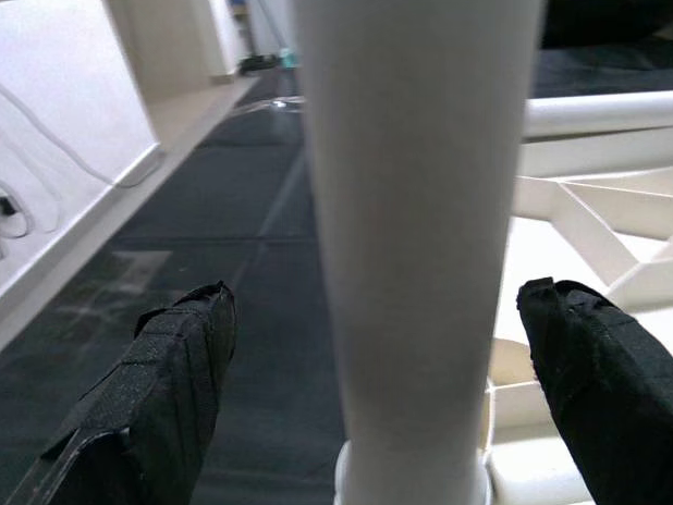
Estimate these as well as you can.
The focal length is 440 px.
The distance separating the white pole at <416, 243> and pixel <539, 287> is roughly 3.7 cm.
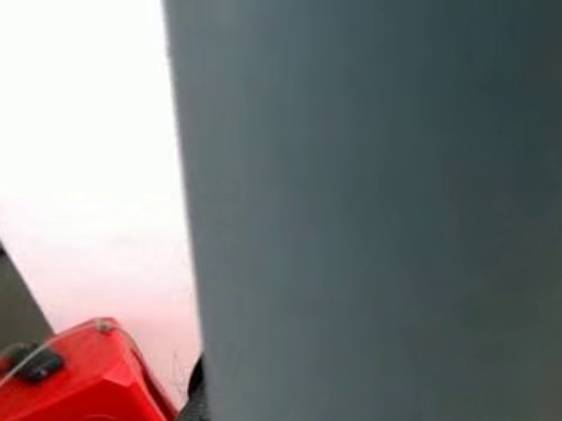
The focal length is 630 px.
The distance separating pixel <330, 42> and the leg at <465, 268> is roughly 1.8 cm.
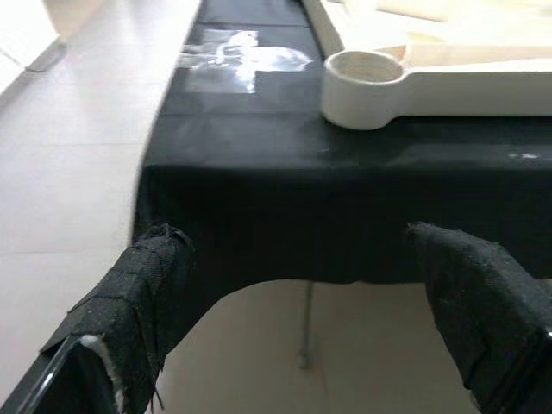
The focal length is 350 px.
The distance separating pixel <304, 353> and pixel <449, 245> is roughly 81.7 cm.
